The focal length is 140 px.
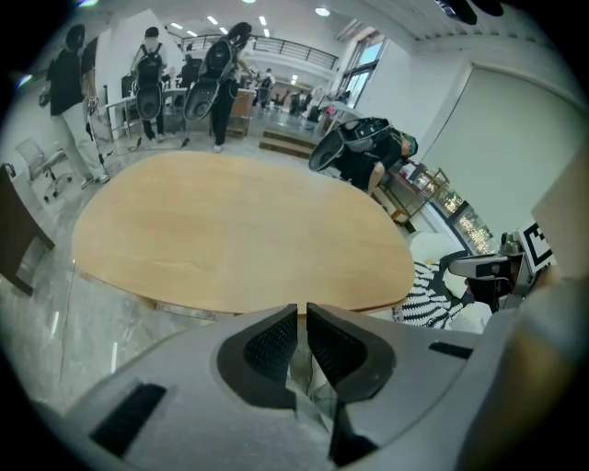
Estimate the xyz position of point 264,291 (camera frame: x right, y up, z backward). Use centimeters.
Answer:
(-5.0, -7.9, -18.9)

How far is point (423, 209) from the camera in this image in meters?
1.298

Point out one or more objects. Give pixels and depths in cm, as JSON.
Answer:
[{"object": "tabletop", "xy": [238, 235], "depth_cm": 23.8}]

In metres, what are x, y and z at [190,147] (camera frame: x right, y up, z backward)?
(-1.359, 1.102, -1.303)

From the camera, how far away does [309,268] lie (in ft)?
0.780

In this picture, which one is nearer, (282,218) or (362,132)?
(282,218)

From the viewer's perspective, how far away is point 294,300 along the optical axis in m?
0.194

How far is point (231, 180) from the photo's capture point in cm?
33.6

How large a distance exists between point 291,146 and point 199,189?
1982mm

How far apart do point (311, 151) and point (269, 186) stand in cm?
200.5

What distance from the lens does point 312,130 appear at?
265.2 cm

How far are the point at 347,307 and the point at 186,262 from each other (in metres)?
0.262

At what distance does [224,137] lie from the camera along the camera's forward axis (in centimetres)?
145.0

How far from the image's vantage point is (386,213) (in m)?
0.491

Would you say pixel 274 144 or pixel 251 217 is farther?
pixel 274 144

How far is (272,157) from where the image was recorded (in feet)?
5.272

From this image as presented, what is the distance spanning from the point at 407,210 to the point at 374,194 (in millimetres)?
464

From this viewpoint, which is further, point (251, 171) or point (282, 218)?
point (251, 171)
